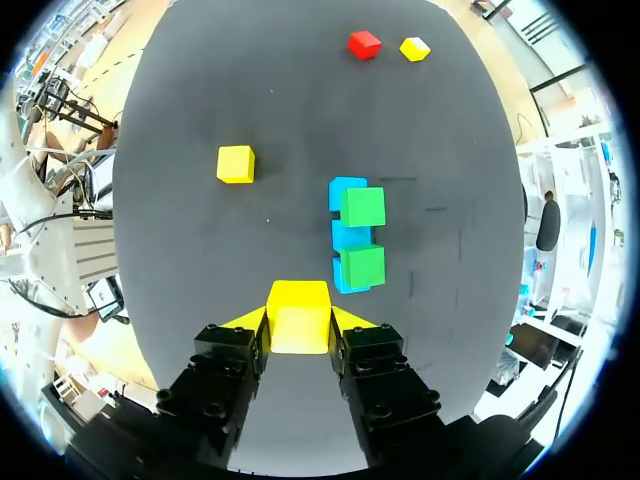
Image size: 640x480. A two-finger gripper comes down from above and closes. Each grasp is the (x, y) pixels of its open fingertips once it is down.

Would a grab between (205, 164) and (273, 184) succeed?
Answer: Yes

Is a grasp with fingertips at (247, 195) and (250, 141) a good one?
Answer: Yes

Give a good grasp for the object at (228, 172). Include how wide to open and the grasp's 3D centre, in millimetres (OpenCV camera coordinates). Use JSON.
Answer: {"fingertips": [[215, 169], [264, 167]], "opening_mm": 52, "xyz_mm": [-66, -65, 200]}

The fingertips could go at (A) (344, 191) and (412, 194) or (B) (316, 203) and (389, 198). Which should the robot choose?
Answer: B

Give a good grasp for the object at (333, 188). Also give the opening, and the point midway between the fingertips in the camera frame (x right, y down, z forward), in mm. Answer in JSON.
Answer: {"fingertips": [[349, 236], [354, 168]], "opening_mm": 62, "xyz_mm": [43, -27, 186]}

